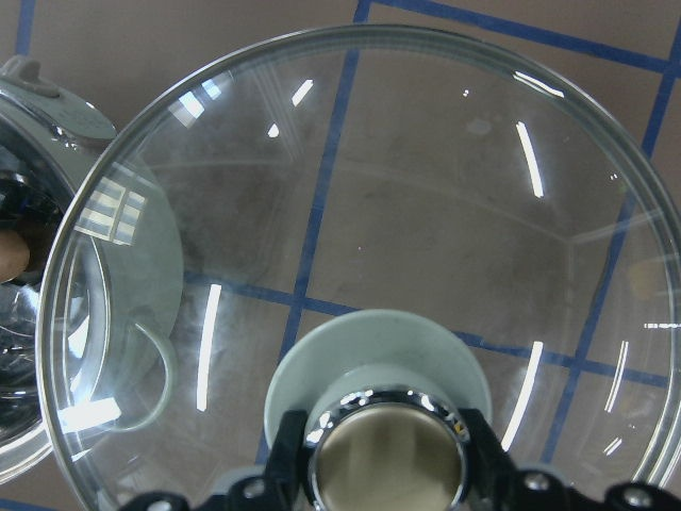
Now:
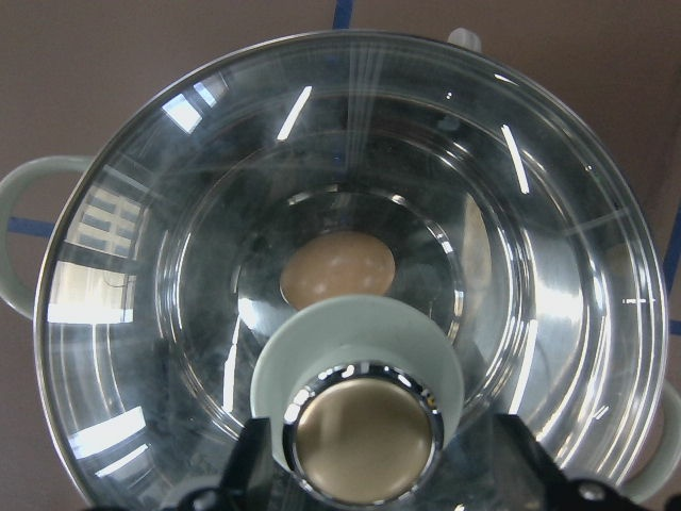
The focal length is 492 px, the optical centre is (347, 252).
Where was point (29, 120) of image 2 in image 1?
out of view
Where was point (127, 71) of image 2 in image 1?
out of view
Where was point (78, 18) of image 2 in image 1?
out of view
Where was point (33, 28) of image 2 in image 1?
out of view
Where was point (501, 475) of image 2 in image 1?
on the gripper
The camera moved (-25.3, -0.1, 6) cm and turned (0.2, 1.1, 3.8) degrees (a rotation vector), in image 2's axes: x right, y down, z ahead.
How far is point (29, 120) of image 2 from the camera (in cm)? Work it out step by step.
In image 1: out of view, so can't triangulate
Depth by eye ≈ 30.4 cm
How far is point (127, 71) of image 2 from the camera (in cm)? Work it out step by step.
In image 1: out of view, so can't triangulate
Depth by eye ≈ 30.1 cm
